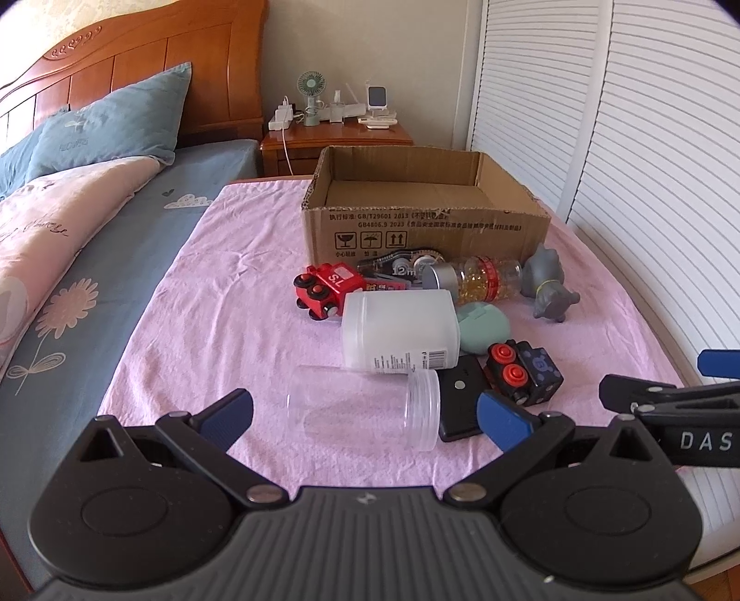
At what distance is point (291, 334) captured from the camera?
0.964ft

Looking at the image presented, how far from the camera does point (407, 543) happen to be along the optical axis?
0.046 metres

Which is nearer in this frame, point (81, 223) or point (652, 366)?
point (652, 366)

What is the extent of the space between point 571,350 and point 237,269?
35.4cm

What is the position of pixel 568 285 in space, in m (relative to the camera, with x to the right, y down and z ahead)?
(0.239, -0.029, 0.355)

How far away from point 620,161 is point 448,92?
3.121 feet

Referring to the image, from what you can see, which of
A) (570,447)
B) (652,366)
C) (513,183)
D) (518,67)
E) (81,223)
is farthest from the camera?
(518,67)

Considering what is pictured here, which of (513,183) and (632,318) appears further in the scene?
(513,183)

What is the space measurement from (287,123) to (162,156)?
1.446ft

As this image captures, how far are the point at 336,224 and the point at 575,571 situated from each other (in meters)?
0.306

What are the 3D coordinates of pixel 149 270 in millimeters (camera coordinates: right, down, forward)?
(-363, -67, 496)

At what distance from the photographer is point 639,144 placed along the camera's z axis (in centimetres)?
42.7

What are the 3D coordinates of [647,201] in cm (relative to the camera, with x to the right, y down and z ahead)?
(50.8, -19.6, 44.4)

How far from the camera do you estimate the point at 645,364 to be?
0.259 metres

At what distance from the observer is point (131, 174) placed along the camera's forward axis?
69.7 cm

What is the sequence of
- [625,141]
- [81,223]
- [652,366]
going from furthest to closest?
[81,223], [625,141], [652,366]

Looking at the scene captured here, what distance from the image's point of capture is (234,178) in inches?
31.55

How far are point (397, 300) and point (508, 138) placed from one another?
1.035 meters

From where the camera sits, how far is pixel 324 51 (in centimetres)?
103.9

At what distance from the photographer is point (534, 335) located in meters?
0.296

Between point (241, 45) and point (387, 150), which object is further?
point (241, 45)

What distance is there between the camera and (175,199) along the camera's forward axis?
69.7 cm

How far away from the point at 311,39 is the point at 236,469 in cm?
142.5
